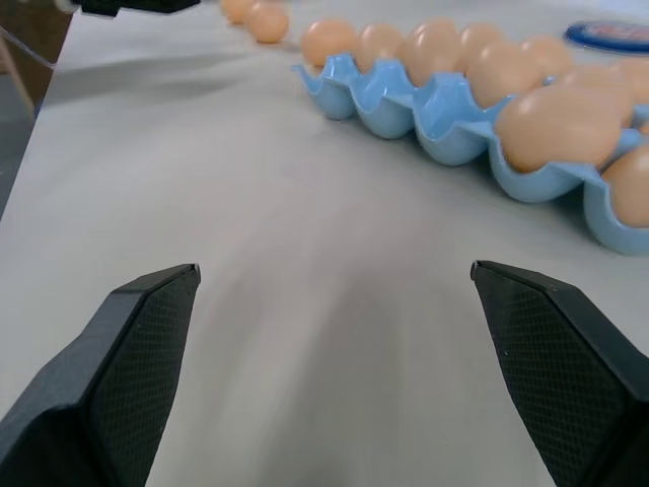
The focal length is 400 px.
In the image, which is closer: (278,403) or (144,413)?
(144,413)

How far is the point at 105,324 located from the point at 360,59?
0.262 meters

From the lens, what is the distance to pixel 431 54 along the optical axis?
24.1 cm

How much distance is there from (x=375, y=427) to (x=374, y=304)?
4.5cm

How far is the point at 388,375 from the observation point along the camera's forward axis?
12.4 centimetres

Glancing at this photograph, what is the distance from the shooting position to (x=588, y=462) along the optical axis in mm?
62

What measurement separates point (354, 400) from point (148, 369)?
0.068 metres

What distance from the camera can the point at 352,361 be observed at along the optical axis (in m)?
0.129

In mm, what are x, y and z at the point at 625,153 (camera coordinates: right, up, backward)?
(131, 38, -167)

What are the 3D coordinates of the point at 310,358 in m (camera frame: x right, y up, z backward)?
(-0.002, -0.037, -0.130)

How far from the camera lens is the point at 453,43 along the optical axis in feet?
0.789

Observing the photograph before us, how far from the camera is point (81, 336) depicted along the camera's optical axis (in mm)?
63

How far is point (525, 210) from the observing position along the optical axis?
0.191 meters

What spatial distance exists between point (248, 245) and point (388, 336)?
0.072m

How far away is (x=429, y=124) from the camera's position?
21.2cm

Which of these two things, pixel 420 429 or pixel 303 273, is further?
pixel 303 273

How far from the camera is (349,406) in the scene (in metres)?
0.118

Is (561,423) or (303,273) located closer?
(561,423)

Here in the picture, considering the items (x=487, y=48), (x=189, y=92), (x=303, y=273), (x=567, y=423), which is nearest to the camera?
(x=567, y=423)

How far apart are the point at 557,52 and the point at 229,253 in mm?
240

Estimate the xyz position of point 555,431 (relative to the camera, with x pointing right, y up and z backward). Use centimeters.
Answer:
(4.2, -3.3, -6.9)

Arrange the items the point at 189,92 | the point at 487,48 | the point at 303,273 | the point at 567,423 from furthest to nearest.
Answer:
the point at 189,92
the point at 487,48
the point at 303,273
the point at 567,423

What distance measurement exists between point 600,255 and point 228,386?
0.157m
